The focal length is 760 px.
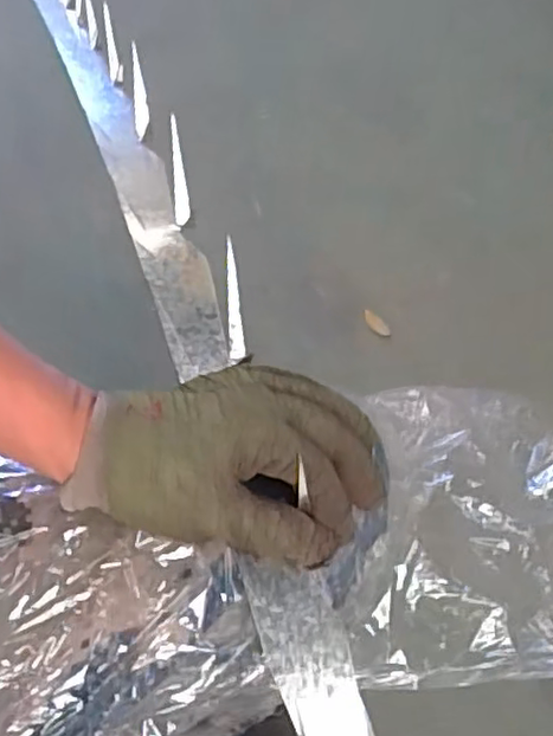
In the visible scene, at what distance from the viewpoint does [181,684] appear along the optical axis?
0.411 m

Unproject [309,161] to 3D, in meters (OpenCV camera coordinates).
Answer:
(0.062, -0.398, 1.502)

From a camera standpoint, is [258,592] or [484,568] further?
[484,568]

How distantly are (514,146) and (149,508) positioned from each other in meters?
1.288

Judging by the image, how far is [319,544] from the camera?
1.288 feet

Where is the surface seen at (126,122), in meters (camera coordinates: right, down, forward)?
(-0.135, -0.217, 0.683)

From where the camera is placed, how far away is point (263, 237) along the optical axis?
1.357 m

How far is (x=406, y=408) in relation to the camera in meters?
0.526

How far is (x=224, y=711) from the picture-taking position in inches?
24.17

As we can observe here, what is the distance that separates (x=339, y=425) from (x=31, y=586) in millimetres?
185

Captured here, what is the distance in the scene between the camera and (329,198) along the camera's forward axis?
146.3cm

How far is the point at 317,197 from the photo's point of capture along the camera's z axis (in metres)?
1.463

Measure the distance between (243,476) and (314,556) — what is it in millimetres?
58

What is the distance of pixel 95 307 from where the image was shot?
1306 millimetres

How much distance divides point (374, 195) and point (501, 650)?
1136mm

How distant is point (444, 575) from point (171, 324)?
0.241m

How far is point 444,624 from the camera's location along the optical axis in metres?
0.492

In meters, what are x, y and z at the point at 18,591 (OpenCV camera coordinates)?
(-0.137, 0.119, 0.389)

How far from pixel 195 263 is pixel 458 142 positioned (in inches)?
41.72
